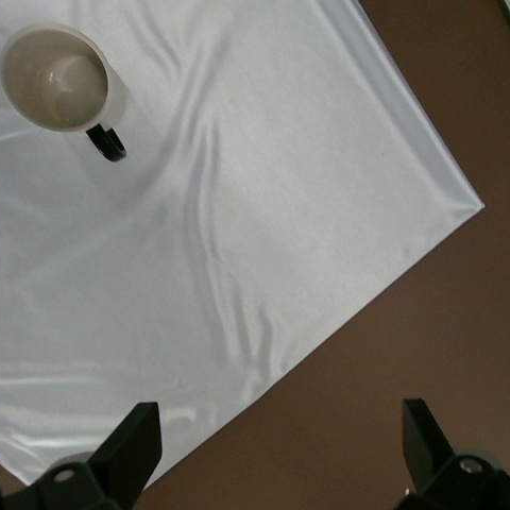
Give me the depth of the cloth near 173,275. (Unit: cm) Number only.

50.8

how far to the mug near 60,82 from the fingertips
(Unit: cm) Number only.

45.0

Right or left: which way to slide the gripper toward the cloth near 173,275?

left

